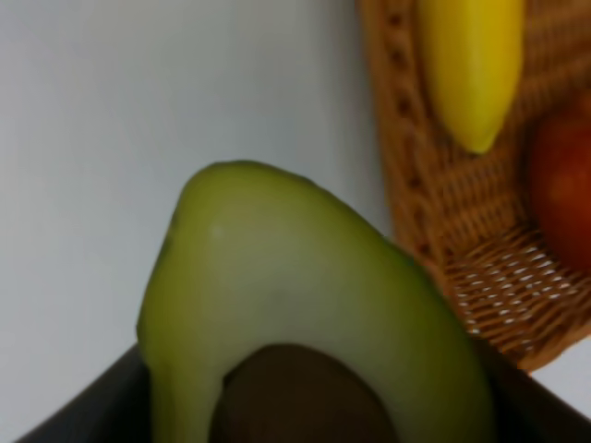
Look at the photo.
the point at x=62, y=379 distance from viewpoint (inches) ... 3.8
closer to viewer the point at x=30, y=57 vs the point at x=147, y=265 ... point at x=30, y=57
the point at x=416, y=120 → the point at x=30, y=57 length (inches) ... 5.1
farther from viewpoint the point at x=416, y=120 vs the point at x=533, y=324 ... point at x=533, y=324
the point at x=94, y=256 camera depth (inches) ... 8.6
the point at x=539, y=194 depth (inches) ... 9.3
